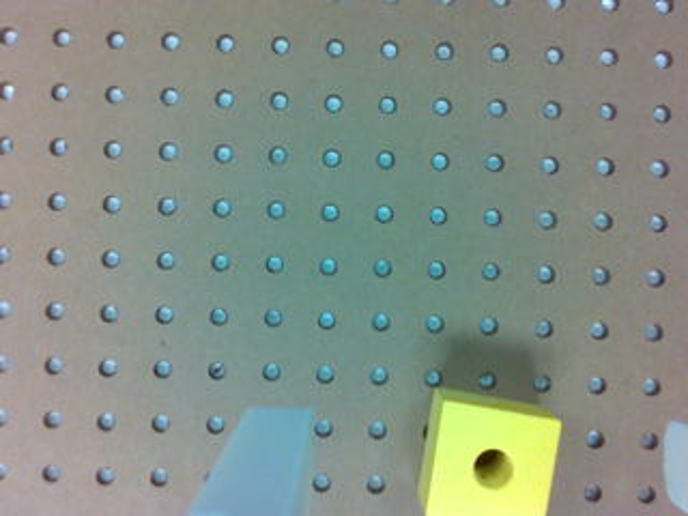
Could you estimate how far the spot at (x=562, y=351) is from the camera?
About 30.8 cm from the camera.

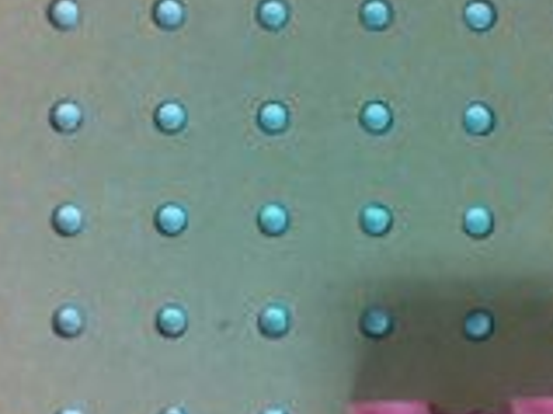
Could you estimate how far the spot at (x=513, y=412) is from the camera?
About 25.2 cm from the camera.

